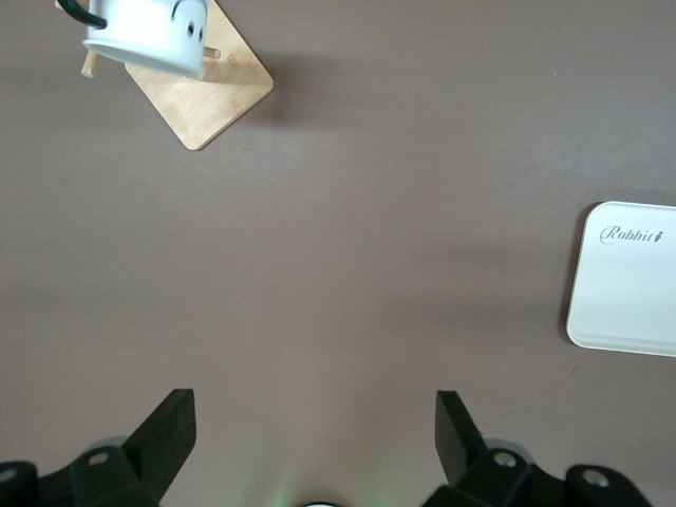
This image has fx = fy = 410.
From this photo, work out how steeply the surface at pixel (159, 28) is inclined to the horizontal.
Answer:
40 deg
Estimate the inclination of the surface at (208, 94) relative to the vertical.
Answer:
89 deg
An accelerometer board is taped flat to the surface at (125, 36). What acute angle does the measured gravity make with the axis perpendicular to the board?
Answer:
17 deg
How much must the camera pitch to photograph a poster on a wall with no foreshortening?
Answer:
81 deg
